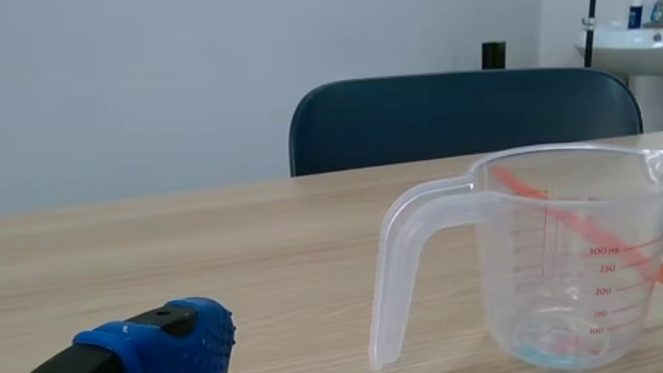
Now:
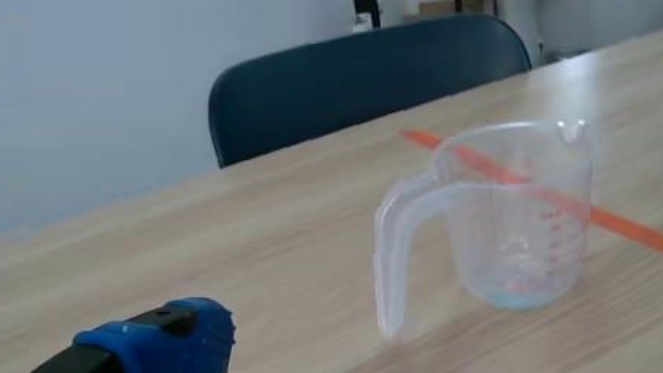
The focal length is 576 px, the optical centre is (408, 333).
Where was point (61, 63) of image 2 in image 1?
[195, 78]
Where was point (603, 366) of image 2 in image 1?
out of view
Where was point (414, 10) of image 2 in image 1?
hidden
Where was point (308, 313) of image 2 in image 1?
[304, 328]
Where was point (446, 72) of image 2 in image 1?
[548, 122]
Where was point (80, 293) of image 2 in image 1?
[94, 266]
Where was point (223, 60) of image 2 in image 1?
hidden
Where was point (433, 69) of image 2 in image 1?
[534, 117]
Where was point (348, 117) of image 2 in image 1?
[435, 151]
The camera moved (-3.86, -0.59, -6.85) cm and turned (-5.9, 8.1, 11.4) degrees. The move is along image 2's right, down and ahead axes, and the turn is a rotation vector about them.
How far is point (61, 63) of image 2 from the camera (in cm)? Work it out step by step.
In image 1: (195, 78)
Lens distortion: small
Without the rotation = (195, 78) rotated by (5.9, -8.1, -11.4) degrees = (23, 44)
Disparity in x = 23 - 61 = -38 px
Pixels from centre = 23 - 408 = -385 px
Depth = (focal length × move right - pixels from centre × move ahead) / disparity = (576 × (-3.86) - (-385) × (-6.85)) / (-38) = (-2223.36 - 2637.25) / (-38) = -4860.61 / (-38) = 127.9 cm
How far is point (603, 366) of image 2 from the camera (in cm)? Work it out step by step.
In image 1: out of view, so can't triangulate
Depth by eye ≈ 29.2 cm
